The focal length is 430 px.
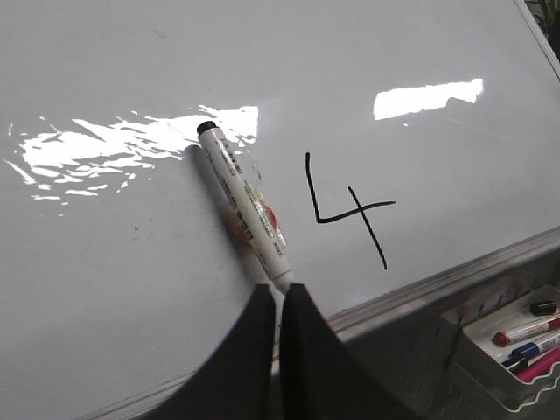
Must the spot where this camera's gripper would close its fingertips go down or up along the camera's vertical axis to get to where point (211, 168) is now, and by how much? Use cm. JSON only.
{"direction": "up", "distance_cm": 4.8}

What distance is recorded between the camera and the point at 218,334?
240 mm

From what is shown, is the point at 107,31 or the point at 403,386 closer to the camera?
the point at 107,31

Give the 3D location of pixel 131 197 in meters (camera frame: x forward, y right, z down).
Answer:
(0.244, -0.084, 0.003)

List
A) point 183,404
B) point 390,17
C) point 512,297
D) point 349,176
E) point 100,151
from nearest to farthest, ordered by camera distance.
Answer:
point 183,404 → point 100,151 → point 349,176 → point 390,17 → point 512,297

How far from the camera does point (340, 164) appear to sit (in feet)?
1.061

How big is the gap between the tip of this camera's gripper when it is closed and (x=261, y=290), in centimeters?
1.3

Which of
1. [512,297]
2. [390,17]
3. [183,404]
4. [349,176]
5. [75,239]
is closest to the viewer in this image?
[183,404]

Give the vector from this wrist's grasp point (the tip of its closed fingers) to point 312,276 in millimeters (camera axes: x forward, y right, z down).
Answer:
(163, 21, 21)

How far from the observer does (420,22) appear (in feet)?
1.403

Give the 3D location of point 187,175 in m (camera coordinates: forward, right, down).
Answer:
(0.264, -0.057, -0.011)

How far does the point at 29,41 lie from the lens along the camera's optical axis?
24.6 centimetres

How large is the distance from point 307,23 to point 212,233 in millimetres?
199

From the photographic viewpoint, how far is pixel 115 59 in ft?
0.877

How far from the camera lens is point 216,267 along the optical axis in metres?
0.252

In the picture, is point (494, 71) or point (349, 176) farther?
point (494, 71)

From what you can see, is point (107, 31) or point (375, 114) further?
point (375, 114)

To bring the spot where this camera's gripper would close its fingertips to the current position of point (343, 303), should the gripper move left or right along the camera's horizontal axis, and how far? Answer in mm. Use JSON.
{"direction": "right", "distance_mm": 42}

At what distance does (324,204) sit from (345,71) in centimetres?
12.3

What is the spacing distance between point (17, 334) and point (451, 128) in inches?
14.32

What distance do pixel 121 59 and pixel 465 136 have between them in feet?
0.997

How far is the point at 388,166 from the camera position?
1.131ft

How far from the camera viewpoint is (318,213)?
11.75 inches

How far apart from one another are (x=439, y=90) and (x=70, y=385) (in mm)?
371

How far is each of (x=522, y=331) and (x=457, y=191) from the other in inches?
10.23

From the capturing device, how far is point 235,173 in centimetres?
26.2

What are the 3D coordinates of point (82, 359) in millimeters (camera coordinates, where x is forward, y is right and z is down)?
(208, -95, 80)
